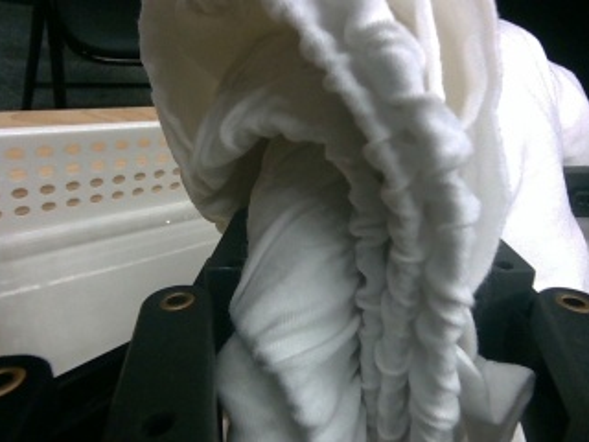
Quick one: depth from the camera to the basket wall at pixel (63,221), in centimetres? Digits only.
28.9
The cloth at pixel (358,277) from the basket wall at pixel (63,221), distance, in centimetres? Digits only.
28.0
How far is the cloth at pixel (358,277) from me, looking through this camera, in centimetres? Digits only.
7.0
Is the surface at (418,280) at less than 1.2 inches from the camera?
No.
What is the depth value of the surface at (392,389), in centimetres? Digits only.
6.7
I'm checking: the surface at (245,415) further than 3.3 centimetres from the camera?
Yes.
